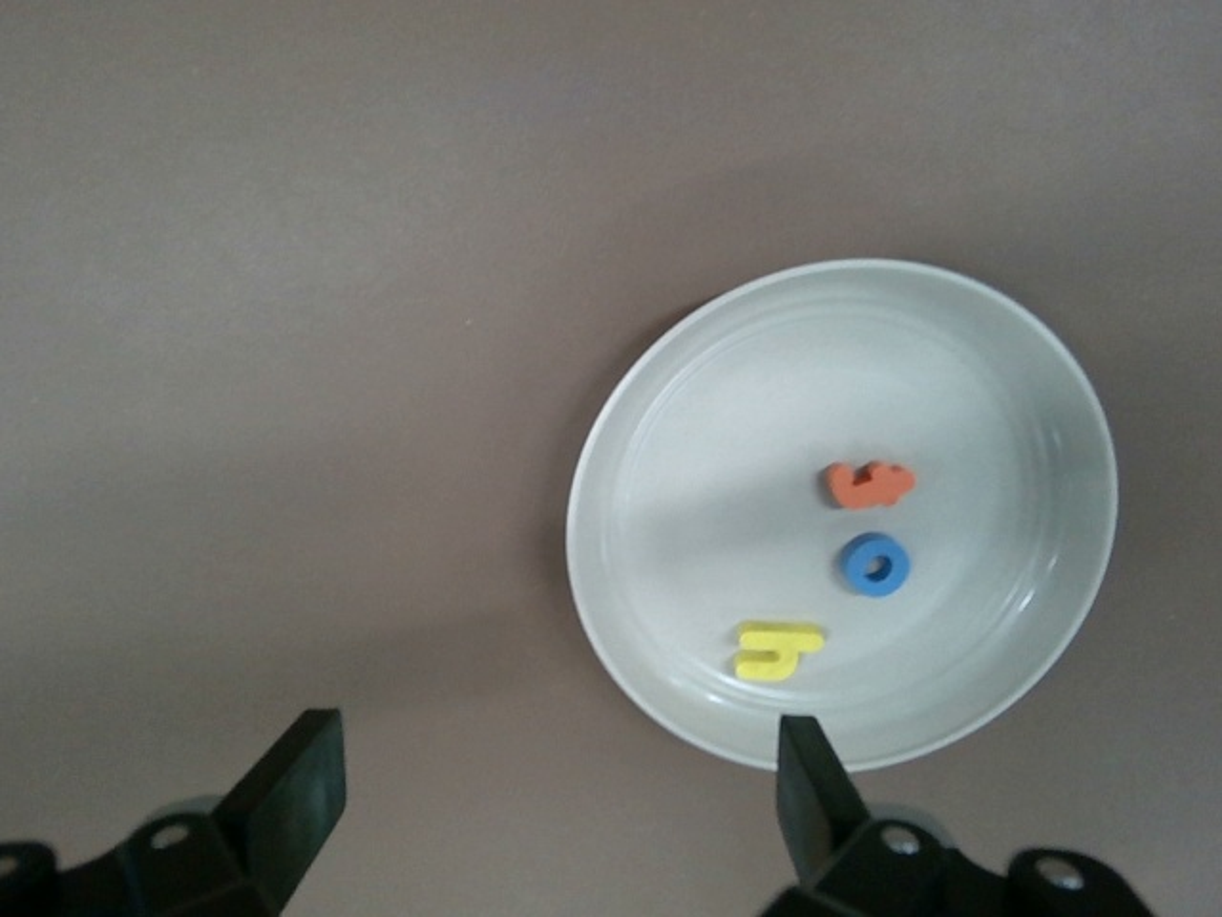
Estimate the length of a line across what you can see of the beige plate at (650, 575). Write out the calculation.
Real size ~ 19.7 cm
Edges: (568, 509), (1116, 521)
Size in the image = sqrt((1116 - 568)**2 + (521 - 509)**2) = 548 px
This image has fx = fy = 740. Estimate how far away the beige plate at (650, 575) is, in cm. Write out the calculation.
Distance = focal length * real size / size in the image = 740 * 19.7 / 548 = 26.6 cm
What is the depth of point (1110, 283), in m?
0.265
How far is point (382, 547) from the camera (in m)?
0.296
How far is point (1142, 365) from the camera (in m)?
0.273
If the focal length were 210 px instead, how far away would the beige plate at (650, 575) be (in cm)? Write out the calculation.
Distance = focal length * real size / size in the image = 210 * 19.7 / 548 = 7.5 cm
